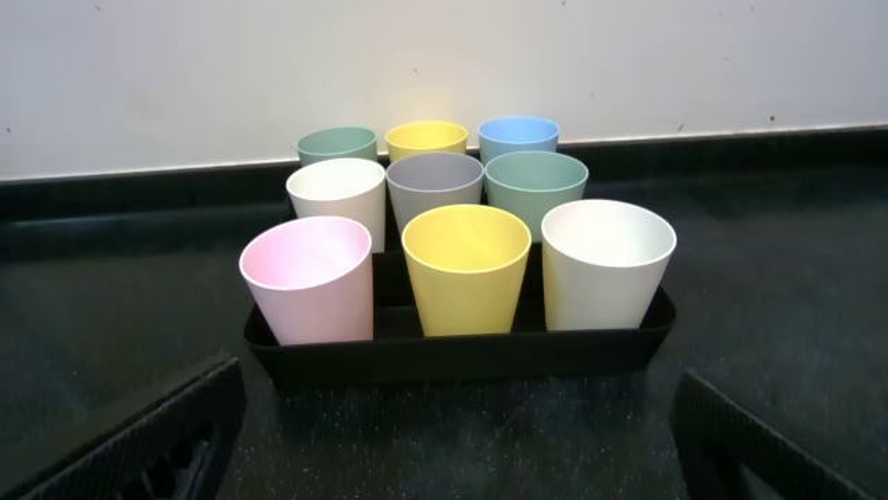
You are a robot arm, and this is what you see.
Before I pick it up, is the pink cup located at column 307, row 264 wider than 14 cm? Write 1 for yes and 0 for no.
0

Where along the depth axis is the black tray, counting from the camera (centimeters)?
27.0

Looking at the yellow cup located at column 466, row 240, how wide is it (centimeters)?
6.5

Guess how far the yellow cup located at column 466, row 240 is from the lens. Give it in centimeters.
29.9

Can I get the width of the white cup located at column 608, row 240 (centimeters)?
6.7

Estimate depth: the white cup located at column 608, row 240. Give it in centimeters.
29.4

